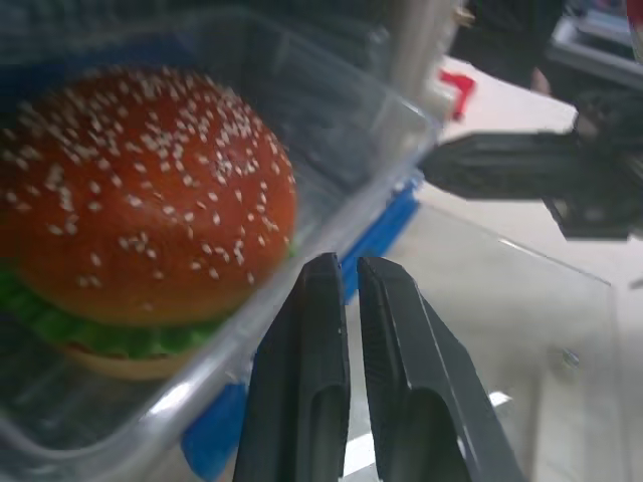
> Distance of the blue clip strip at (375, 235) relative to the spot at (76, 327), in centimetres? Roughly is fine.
15cm
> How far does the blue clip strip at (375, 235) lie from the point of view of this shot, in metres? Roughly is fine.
0.22m
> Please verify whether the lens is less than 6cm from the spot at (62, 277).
No
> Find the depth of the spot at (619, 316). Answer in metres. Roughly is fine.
0.24m
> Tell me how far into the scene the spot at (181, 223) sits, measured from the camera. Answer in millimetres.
132mm
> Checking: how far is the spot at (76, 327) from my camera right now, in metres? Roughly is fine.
0.14m
